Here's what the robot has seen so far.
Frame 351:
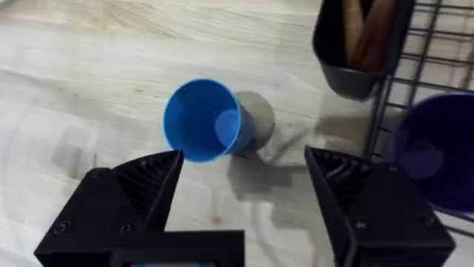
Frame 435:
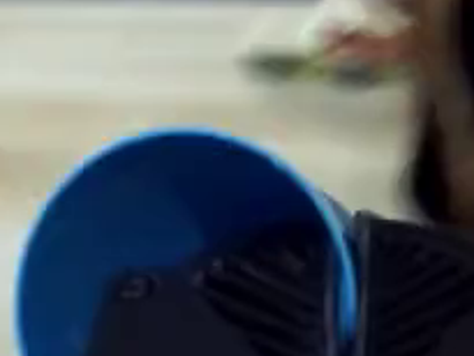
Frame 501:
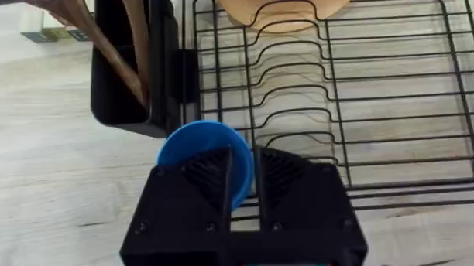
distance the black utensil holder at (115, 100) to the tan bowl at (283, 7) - 23.5 cm
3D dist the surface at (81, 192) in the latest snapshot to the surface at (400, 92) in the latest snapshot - 42.6 cm
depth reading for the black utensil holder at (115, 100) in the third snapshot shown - 27.5 cm
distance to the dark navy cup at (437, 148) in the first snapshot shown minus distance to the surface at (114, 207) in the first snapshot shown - 14.6 cm
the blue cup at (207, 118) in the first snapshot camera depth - 33.3 cm
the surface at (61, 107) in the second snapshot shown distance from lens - 64.1 cm
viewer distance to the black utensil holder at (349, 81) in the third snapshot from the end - 21.4 cm
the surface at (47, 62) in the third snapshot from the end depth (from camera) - 44.3 cm
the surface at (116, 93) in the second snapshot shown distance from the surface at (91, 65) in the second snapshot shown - 3.8 cm
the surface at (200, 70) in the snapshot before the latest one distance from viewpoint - 62.5 cm
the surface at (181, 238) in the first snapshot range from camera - 9.9 cm
